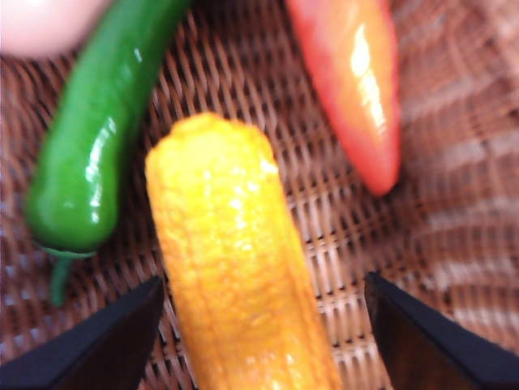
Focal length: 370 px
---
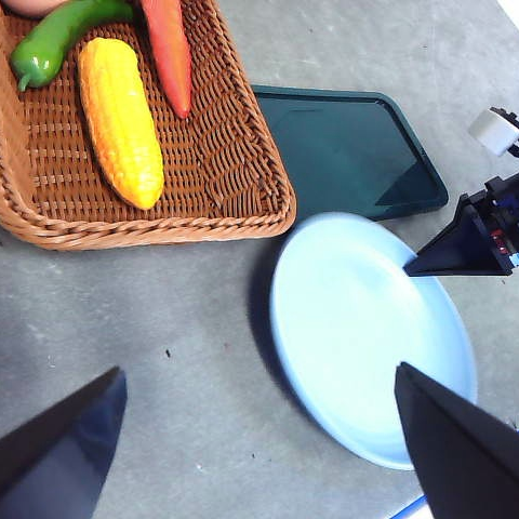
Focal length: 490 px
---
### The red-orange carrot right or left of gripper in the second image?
left

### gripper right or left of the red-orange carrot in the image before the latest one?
left

